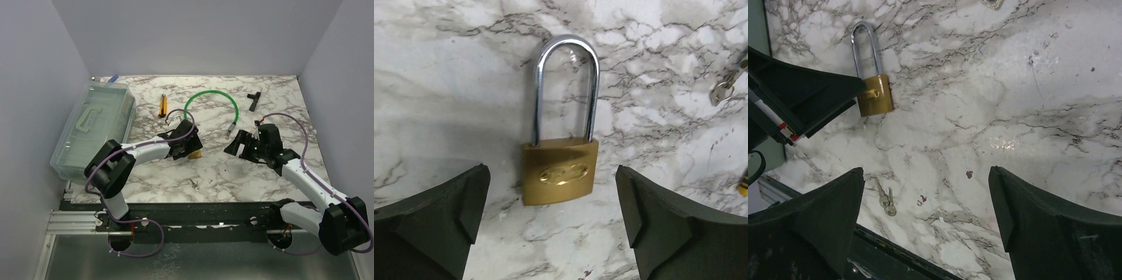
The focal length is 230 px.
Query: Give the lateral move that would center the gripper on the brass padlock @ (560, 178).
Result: 0.2 in right.
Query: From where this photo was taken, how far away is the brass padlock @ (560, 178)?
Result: 6.4 in.
